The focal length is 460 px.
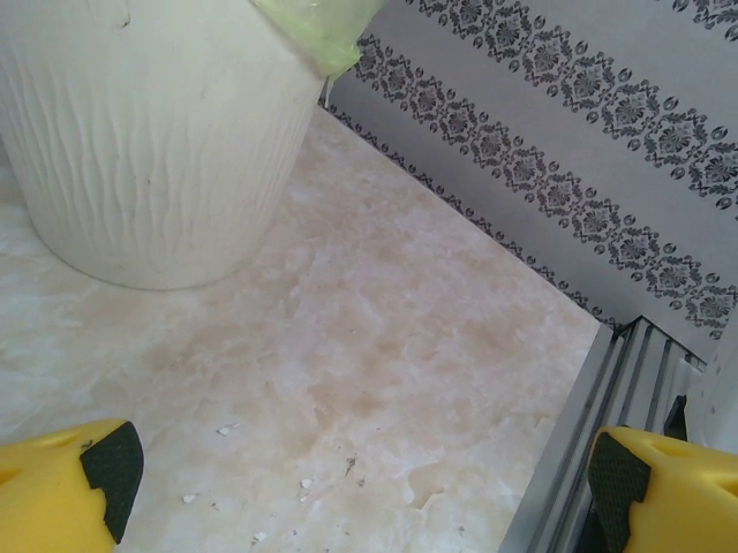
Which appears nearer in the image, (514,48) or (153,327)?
(153,327)

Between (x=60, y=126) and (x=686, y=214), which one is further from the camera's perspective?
(x=686, y=214)

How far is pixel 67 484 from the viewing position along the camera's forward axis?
72 millimetres

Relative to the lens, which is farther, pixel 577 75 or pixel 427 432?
pixel 577 75

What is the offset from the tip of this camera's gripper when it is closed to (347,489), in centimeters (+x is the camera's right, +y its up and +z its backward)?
(-1.1, -12.4, -24.8)

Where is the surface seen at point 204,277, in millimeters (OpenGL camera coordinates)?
(-139, 3, -404)

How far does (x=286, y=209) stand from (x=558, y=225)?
38.4 cm

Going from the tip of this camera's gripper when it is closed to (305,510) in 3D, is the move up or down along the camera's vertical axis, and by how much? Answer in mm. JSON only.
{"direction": "down", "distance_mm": 130}

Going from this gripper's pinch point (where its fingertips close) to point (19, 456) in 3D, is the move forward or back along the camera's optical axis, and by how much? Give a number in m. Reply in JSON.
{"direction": "back", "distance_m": 0.021}

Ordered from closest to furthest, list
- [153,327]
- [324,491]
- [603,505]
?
[603,505] < [324,491] < [153,327]

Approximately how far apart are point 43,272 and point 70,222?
68mm

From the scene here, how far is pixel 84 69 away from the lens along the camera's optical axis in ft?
0.78

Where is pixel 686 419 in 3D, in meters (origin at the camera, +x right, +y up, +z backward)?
(0.243, -0.104, -0.334)

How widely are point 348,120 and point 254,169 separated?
1.611 feet

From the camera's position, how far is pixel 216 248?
14.97 inches

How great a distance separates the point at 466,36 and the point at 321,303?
0.42 m

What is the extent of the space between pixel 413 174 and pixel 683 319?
43.7 cm

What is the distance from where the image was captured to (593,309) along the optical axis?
0.66 meters

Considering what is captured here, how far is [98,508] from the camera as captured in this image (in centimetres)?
8.0

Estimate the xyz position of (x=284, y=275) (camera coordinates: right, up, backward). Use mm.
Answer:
(-77, 4, -457)

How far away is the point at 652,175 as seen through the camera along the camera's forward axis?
54.4 cm

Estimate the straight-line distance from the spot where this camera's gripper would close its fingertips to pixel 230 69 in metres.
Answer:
0.23

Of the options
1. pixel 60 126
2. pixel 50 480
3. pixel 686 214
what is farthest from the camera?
pixel 686 214

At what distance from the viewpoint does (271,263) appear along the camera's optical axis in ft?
1.52

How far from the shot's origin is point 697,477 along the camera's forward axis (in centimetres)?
6.9

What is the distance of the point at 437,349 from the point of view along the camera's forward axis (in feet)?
1.52

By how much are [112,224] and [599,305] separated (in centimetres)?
62.4
